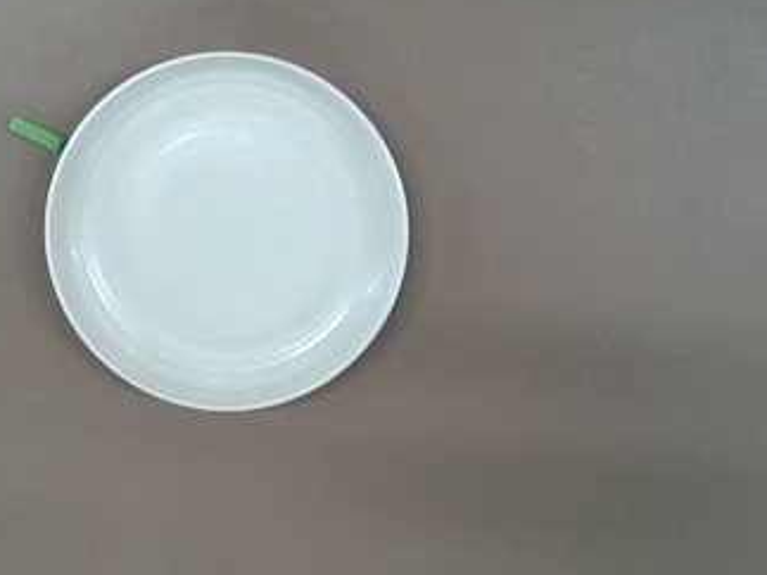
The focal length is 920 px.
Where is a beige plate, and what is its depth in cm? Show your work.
Location: (226, 231)
Endpoints: (46, 231), (409, 231)
Apparent size = 409 − 46 = 363 px
True size ≈ 19.9 cm
Depth = focal length × true size ÷ apparent size = 920 × 19.9 ÷ 363 = 50.4 cm
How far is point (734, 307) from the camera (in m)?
0.54
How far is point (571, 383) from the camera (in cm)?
54.4
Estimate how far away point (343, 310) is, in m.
0.53
